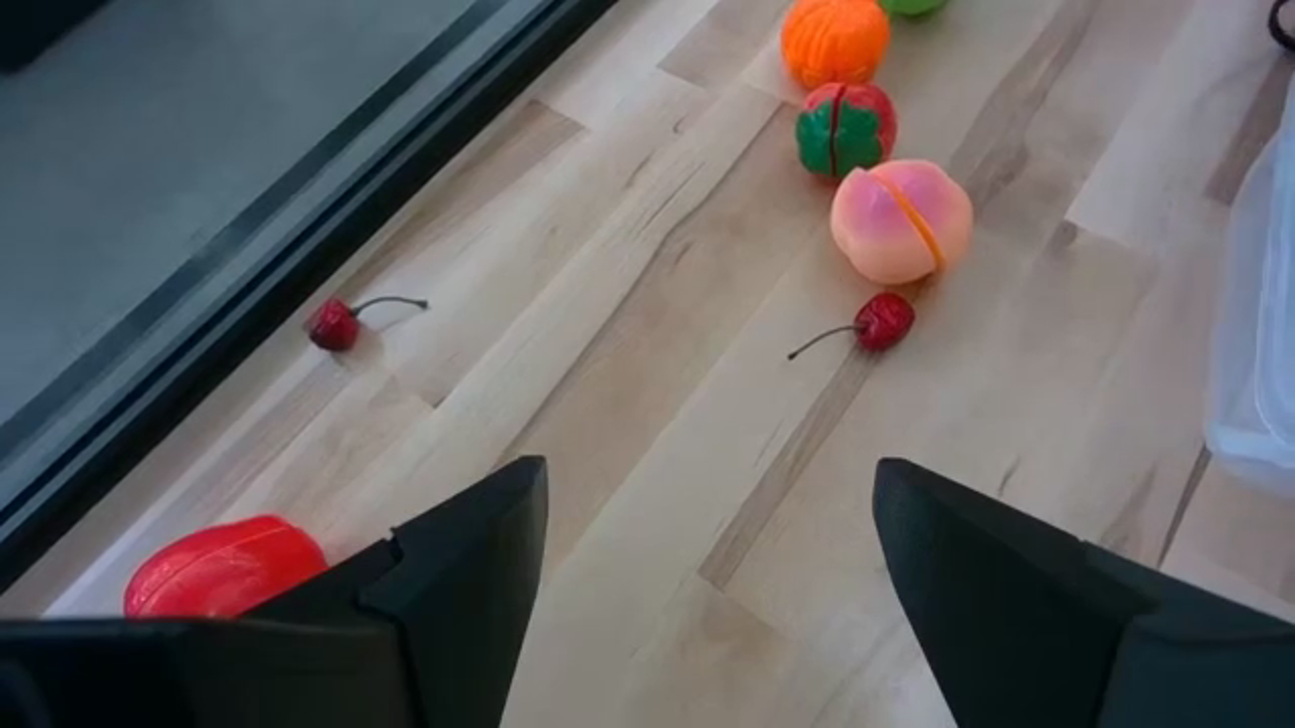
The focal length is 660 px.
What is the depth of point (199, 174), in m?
1.69
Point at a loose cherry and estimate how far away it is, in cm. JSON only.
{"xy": [334, 326], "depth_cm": 29.8}
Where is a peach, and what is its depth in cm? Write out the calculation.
Position in the image: (905, 219)
Edges: (836, 240), (970, 201)
Size in pixels = √((970 - 836)² + (240 - 201)²) = 140 px
Actual size ≈ 5.4 cm
Distance from the camera = focal length × actual size / size in pixels = 660 × 5.4 / 140 = 25.5 cm
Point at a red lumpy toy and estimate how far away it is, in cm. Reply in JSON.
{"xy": [225, 567], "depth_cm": 22.4}
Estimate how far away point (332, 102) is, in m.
1.76
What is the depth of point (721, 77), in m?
0.35
